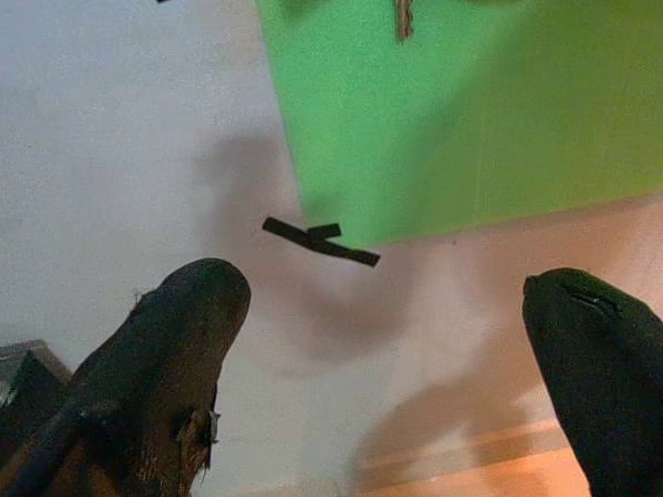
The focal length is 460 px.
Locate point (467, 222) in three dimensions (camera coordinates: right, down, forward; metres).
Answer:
(0.132, -0.025, 0.437)

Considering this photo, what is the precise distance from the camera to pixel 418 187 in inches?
15.82

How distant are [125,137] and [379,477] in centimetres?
73.2

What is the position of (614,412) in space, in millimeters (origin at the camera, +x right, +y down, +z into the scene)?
(44, 25, 69)

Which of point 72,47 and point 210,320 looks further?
point 72,47

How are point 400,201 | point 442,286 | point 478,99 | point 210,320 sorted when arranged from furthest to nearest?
1. point 442,286
2. point 400,201
3. point 478,99
4. point 210,320

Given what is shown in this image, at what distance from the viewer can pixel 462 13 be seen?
12.16 inches

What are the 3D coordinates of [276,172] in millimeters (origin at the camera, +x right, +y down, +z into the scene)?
(-45, -63, 377)

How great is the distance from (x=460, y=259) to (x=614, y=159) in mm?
166

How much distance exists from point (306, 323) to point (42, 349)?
27.8cm

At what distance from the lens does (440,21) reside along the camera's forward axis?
1.021ft

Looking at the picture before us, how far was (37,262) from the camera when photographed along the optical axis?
1.360 ft

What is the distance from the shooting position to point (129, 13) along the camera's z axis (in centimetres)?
29.0

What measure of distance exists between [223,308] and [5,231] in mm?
395

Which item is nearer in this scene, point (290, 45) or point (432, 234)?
point (290, 45)

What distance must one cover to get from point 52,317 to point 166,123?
25.7cm

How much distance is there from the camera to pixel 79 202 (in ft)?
1.24

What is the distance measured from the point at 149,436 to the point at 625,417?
0.07 meters

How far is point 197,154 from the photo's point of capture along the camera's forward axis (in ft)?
1.18

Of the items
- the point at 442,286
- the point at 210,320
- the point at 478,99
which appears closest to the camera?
the point at 210,320

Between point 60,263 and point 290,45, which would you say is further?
point 60,263

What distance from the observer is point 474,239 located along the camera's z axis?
1.487 ft

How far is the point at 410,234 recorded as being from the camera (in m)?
0.44
